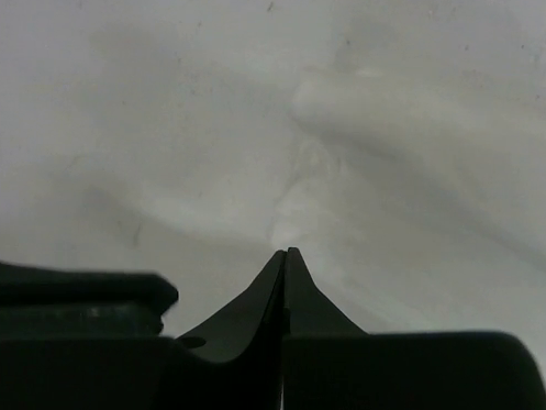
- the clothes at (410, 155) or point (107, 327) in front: Point (107, 327).
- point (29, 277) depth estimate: 16.0cm.
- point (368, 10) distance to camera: 21.2cm.
